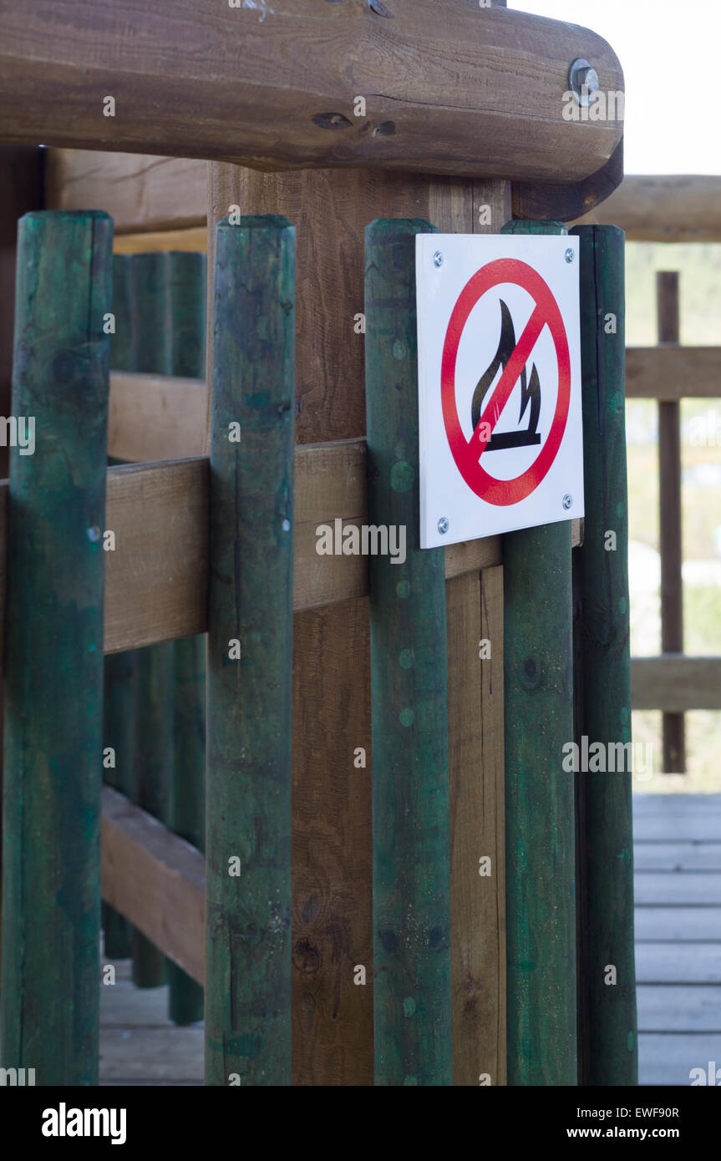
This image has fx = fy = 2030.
Say the depth of pixel (335, 534). -> about 4.6 feet
How much distance separates the camera from the wooden plank at (252, 657)? -> about 4.2 feet
Not the pixel distance, the real one: how far is pixel (44, 862) from the wooden plank at (252, 657)? -> about 0.6 feet
Tell me how far it is between the red prohibition circle at (449, 378) and the white square sign at (497, 384). -> about 0.2 feet
How far into the scene is the white square sign at (497, 384), counting from the camera? -> about 4.9 feet
